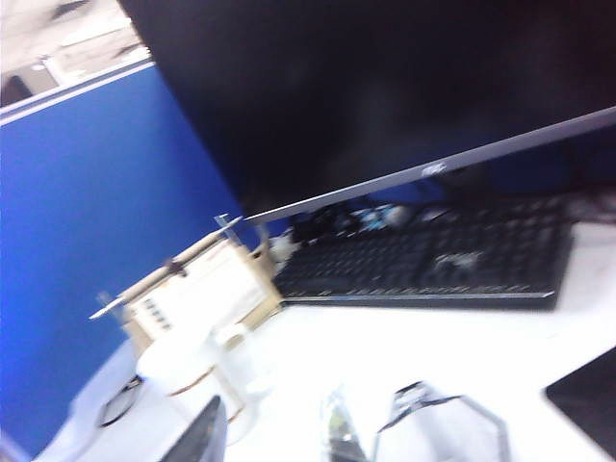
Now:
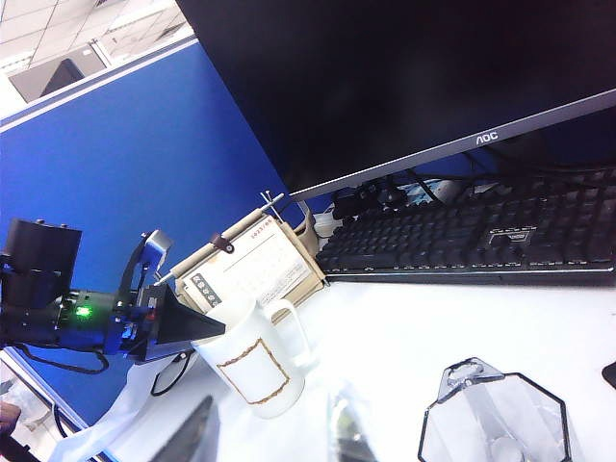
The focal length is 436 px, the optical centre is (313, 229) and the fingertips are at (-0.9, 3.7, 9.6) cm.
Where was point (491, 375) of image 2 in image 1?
[437, 398]
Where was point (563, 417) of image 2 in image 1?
[504, 437]
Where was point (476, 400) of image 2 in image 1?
[425, 423]
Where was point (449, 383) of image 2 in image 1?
[398, 407]
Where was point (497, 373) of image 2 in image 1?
[443, 396]
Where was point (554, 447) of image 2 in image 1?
out of view
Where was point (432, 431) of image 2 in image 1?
[383, 454]
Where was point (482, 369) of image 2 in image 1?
[429, 392]
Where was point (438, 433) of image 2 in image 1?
[389, 456]
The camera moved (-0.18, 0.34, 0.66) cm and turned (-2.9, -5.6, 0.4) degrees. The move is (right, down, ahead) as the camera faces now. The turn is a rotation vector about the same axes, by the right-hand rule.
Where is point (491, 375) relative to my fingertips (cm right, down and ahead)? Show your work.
In image 1: (437, 398)
Lens distortion: small
Corrected for the turn = (437, 398) rotated by (2.9, 5.6, -0.4) degrees = (483, 377)
Shift in x = 483 - 491 = -8 px, too small to triangulate
Depth ~ 26.8 cm
Right of the camera ~ 10.8 cm
Down from the camera ~ 8.9 cm
From the fingertips = (right, down, depth) - fingertips = (10.8, 8.9, 26.8) - (-0.9, 3.7, 9.6) = (11.7, 5.2, 17.2) cm
Between the fingers? no
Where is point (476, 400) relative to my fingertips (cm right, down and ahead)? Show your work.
In image 1: (425, 423)
Lens distortion: small
Corrected for the turn = (425, 423) rotated by (2.9, 5.6, -0.4) degrees = (470, 402)
Shift in x = 470 - 476 = -6 px, too small to triangulate
Depth ~ 28.2 cm
Right of the camera = (x - centre x) * depth / focal length = (476 - 313) * 28.2 / 436 = 10.5 cm
Down from the camera = (y - centre y) * depth / focal length = (400 - 229) * 28.2 / 436 = 11.1 cm
From the fingertips = (right, down, depth) - fingertips = (10.5, 11.1, 28.2) - (-0.9, 3.7, 9.6) = (11.4, 7.4, 18.6) cm
Between the fingers? no
